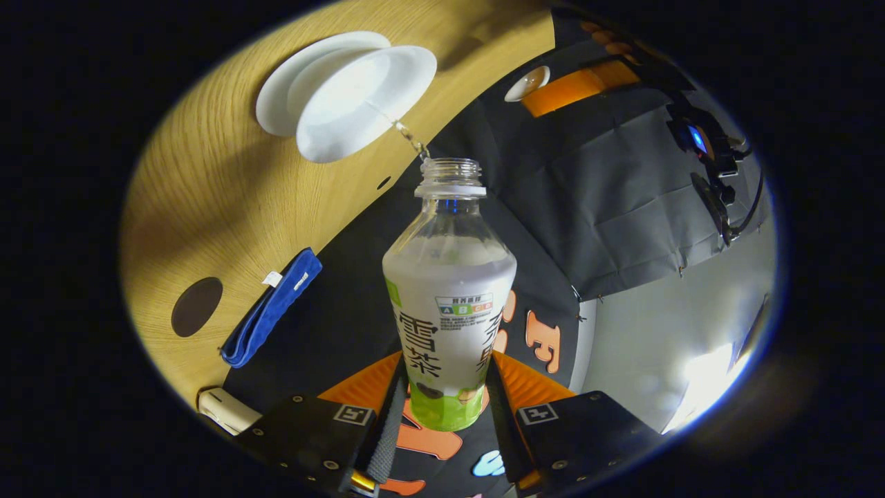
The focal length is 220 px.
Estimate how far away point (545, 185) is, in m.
0.88
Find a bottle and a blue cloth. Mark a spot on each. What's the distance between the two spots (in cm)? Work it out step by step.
Bottle: at (450, 261), depth: about 7.8 cm
Blue cloth: at (299, 282), depth: about 41.2 cm
Gap across the image: about 32.9 cm
Depth gap = 41.2 - 7.8 = 33.4 cm
Distance = sqrt(gap across the image^2 + depth gap^2) = sqrt(32.9^2 + 33.4^2) = 46.9 cm
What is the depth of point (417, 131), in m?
0.45
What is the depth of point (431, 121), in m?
0.47
